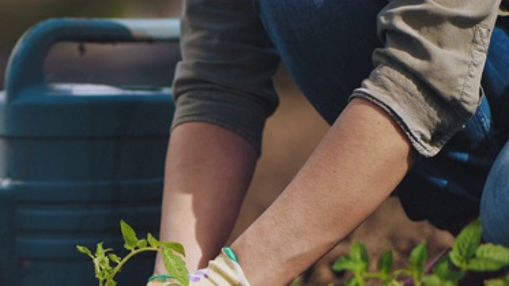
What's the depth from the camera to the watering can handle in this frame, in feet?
5.5 ft.
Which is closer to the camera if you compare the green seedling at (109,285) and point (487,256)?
Point (487,256).
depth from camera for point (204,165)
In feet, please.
5.1 ft.
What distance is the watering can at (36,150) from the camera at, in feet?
5.5 ft.
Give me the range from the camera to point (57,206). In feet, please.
5.5 ft.
